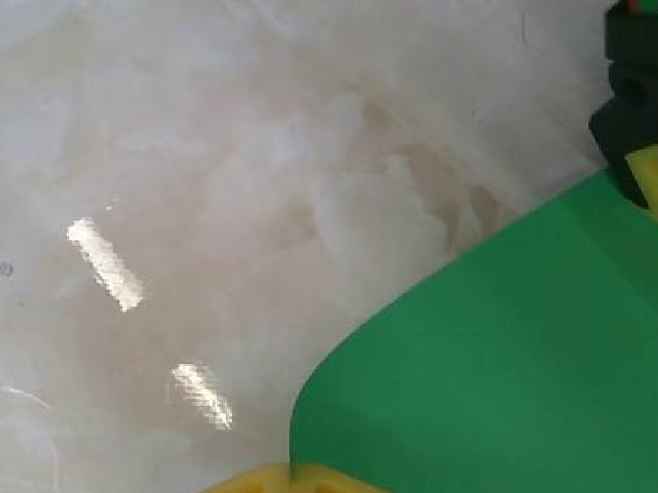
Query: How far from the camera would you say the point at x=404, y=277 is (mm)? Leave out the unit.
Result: 141
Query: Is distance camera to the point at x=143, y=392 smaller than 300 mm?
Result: yes
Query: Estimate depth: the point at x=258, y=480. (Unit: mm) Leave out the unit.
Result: 81
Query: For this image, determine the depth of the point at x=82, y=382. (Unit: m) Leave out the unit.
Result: 0.121
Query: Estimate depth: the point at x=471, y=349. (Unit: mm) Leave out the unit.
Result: 132
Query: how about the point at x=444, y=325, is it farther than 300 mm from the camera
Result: no
